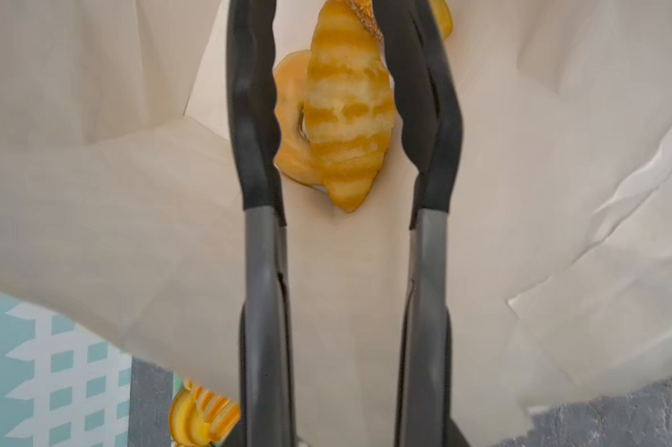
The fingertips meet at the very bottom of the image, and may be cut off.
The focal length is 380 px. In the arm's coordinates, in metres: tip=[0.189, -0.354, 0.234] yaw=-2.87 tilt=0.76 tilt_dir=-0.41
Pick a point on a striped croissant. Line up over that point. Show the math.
Striped croissant: at (345, 108)
Going straight down, the gripper lands at: (340, 445)
Error right in the picture ≈ -0.099 m
Error up in the picture ≈ 0.125 m
Picture right, in the arm's axes = (cos(yaw), sin(yaw)) = (cos(-2.87), sin(-2.87)) = (-0.963, -0.268)
Picture up, in the arm's axes = (-sin(yaw), cos(yaw)) = (0.268, -0.963)
Move = error right × picture right + error up × picture up = -0.099 × (-0.963, -0.268) + 0.125 × (0.268, -0.963) = (0.129, -0.094) m
Goal = tip + move = (0.189, -0.354) + (0.129, -0.094) = (0.318, -0.448) m
Distance to move = √(0.129² + (-0.094)²) = 0.160 m
Lined up already (within 0.02 m)? 0.160 ≥ 0.02, so no
